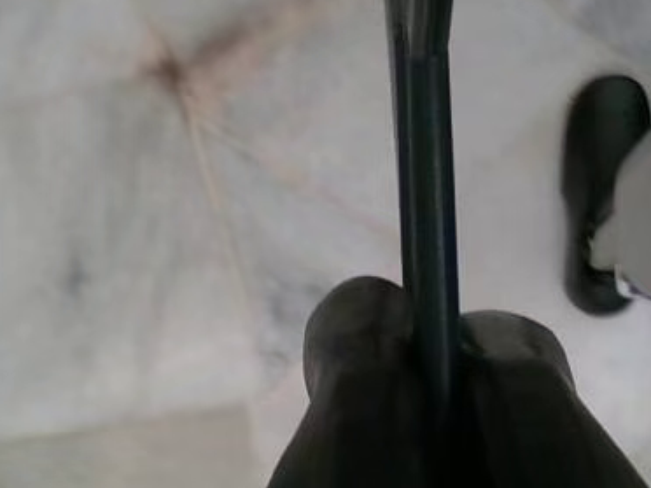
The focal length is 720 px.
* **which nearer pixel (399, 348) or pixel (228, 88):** pixel (399, 348)
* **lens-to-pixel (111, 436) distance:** 686 millimeters
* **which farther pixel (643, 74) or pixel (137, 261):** pixel (137, 261)
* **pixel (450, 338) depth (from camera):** 73 millimeters
